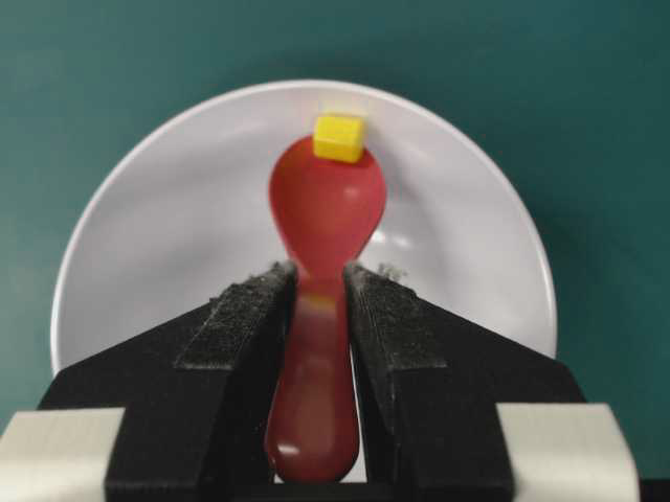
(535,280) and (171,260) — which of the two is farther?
(171,260)

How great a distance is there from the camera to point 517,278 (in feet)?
0.68

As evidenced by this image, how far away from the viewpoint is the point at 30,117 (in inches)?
12.01

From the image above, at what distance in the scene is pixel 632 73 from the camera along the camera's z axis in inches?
11.38

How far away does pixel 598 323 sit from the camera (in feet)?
0.87

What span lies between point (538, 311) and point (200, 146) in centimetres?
12.4

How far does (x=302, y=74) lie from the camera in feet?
0.98

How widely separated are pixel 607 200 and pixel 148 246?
0.18m

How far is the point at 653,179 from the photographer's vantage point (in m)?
0.28

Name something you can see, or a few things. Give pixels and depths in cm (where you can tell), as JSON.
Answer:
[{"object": "spoon", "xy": [326, 208]}, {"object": "yellow block", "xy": [339, 138], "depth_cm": 19.7}]

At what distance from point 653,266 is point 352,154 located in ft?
0.48

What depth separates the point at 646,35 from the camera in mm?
293

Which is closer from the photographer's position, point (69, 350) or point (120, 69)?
point (69, 350)

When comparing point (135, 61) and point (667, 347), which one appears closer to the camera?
point (667, 347)

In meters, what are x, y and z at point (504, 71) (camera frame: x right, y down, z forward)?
(0.075, -0.082, 0.294)

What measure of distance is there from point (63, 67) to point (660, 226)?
26.7 centimetres

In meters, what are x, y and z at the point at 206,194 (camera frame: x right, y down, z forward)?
(-0.045, -0.024, 0.249)

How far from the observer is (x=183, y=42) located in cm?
30.8
